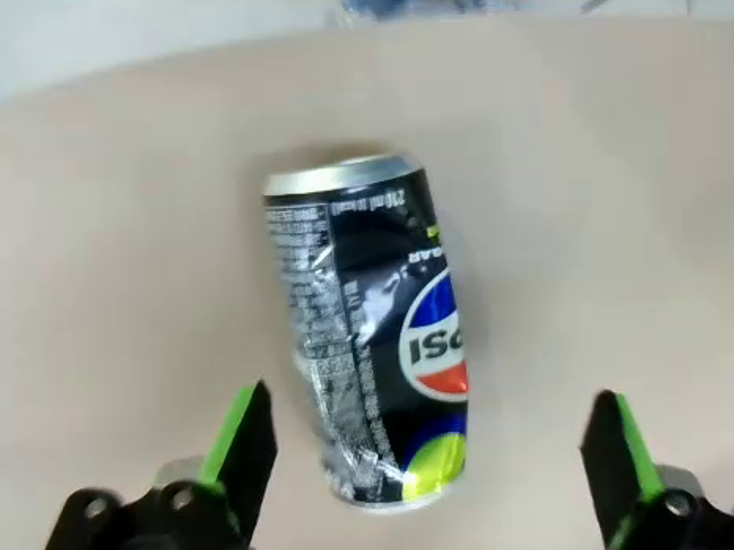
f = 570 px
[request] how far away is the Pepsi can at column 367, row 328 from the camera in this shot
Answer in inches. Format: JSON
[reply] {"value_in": 6.7}
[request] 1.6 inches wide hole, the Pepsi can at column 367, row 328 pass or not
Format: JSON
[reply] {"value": false}
